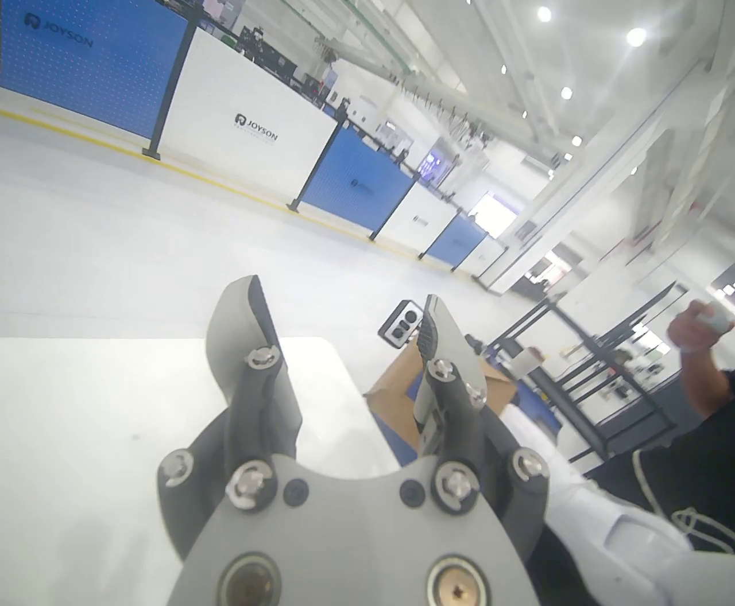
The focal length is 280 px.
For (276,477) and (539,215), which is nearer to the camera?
(276,477)

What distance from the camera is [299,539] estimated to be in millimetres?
49

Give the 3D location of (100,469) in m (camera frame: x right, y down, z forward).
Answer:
(-0.333, 0.215, 0.330)

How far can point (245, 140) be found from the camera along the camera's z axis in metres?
2.634

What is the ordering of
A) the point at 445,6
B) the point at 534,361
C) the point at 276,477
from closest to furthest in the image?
the point at 276,477 < the point at 534,361 < the point at 445,6

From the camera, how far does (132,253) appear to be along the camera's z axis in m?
1.482

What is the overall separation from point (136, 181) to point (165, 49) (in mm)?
1030

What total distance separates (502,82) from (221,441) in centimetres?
673.8

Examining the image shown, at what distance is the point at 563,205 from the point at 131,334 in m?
6.320

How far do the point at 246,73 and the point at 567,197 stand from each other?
5359 mm

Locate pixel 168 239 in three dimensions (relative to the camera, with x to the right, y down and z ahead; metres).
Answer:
(-1.214, -0.409, 1.733)

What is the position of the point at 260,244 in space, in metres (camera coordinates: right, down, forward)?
(-0.825, -0.500, 2.347)

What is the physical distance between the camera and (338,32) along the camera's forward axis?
4376mm

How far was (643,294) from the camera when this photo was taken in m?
5.041

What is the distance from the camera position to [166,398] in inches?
17.45

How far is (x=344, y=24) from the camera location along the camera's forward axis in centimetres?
429.5

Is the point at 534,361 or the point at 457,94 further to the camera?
the point at 457,94

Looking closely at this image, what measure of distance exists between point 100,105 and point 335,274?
236.1cm

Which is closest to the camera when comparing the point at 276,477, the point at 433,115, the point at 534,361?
the point at 276,477

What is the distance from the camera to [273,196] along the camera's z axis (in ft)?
10.453

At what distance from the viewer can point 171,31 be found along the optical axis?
6.038 feet

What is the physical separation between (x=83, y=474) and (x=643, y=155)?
6.805m

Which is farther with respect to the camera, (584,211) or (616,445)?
(584,211)
